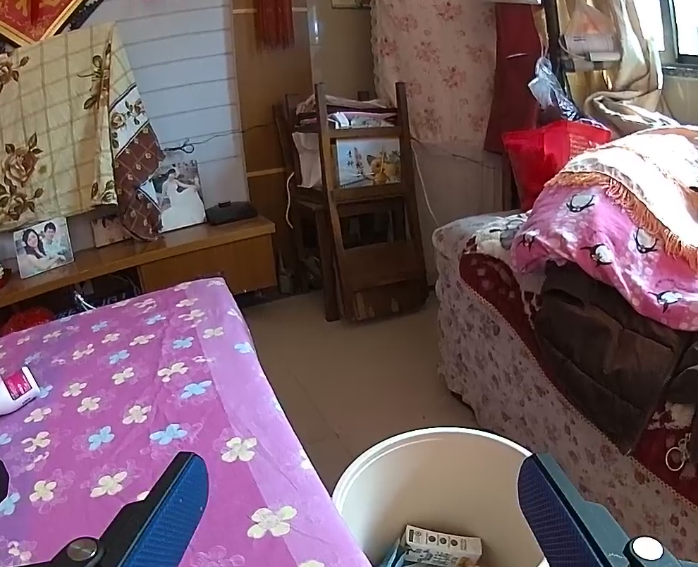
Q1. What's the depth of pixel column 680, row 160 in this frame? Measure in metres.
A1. approximately 0.71 m

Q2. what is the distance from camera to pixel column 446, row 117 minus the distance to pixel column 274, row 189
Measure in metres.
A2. approximately -0.26 m

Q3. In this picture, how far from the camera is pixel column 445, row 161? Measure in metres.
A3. approximately 1.71 m

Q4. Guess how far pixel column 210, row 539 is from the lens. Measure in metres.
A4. approximately 0.30 m

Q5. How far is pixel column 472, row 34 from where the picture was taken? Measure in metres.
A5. approximately 1.51 m

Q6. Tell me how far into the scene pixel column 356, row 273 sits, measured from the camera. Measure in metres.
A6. approximately 1.60 m

